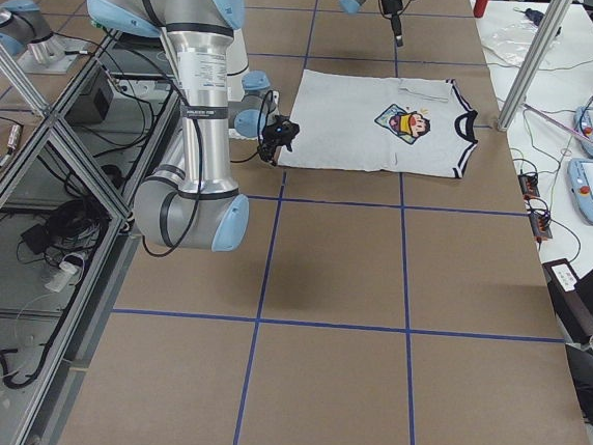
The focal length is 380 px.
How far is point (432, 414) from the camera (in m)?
0.895
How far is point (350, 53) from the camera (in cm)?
172.8
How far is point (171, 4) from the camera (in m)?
0.632
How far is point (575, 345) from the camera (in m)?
1.076
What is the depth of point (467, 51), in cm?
175.3
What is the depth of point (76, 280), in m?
1.863
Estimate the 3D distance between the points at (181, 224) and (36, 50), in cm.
156.6
